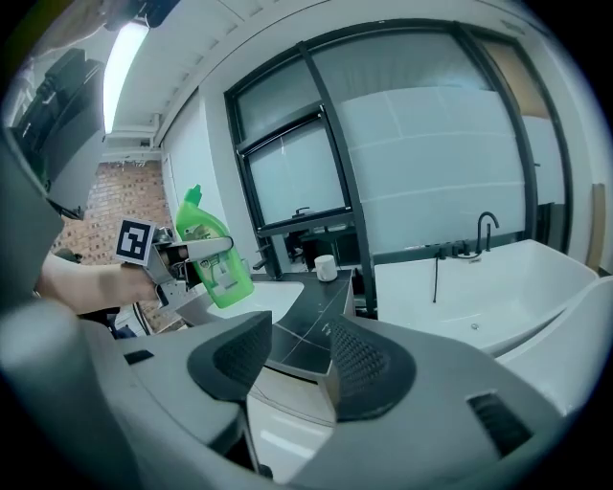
Prompt: Find the distance between point [357, 233] and the camera. (in millimeters) Just the number.
Response: 999

Prompt: Seen from the camera, which is farther off, point [282, 131] or point [401, 152]?
Response: point [282, 131]

Prompt: How far does point [185, 144] lie from the point of view of this shot (millimeters)? Just the number.
Response: 1092

